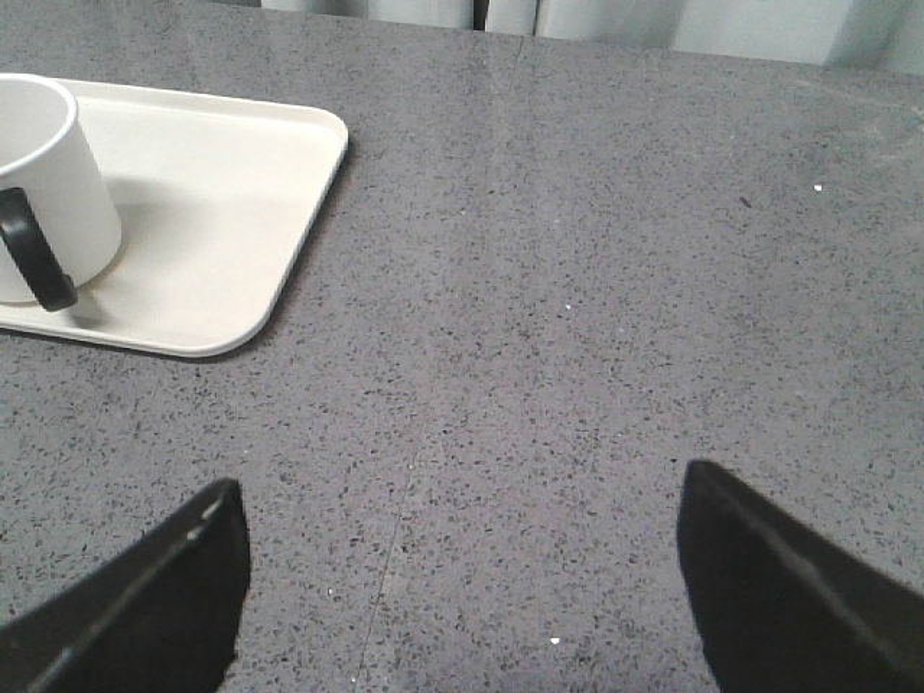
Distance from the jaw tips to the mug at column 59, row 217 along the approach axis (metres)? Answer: 0.264 m
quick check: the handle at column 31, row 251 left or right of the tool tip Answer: left
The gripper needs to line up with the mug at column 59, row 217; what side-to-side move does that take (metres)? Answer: 0.204 m left
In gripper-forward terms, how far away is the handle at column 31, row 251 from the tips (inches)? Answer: 8.9 in
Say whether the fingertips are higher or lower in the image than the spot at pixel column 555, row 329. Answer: lower
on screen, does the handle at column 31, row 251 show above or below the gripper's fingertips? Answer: above
